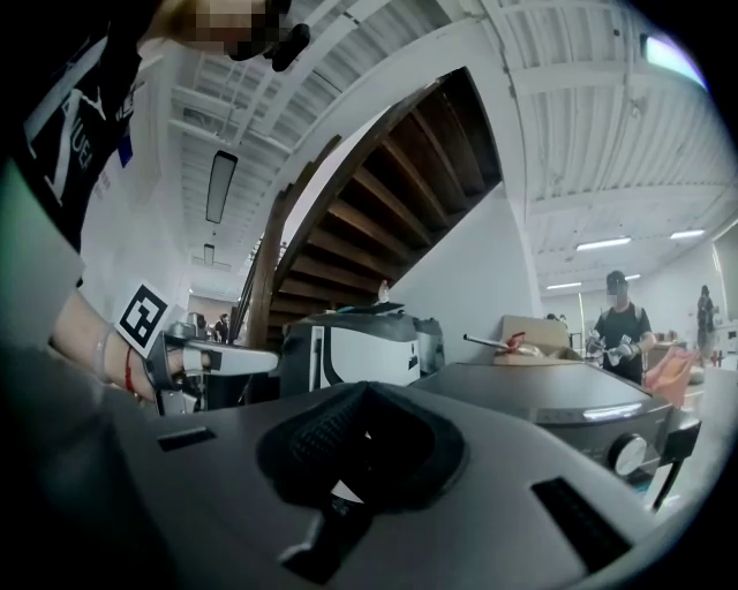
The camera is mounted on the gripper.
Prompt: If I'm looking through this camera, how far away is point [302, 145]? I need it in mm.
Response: 1116 mm.

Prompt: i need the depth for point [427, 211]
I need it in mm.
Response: 1548 mm.

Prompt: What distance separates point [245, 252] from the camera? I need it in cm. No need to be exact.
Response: 312 cm.

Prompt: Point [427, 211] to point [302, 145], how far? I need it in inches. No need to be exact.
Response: 50 in.

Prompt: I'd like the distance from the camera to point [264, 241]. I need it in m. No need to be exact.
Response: 1.47 m.

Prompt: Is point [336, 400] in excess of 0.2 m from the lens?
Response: No.

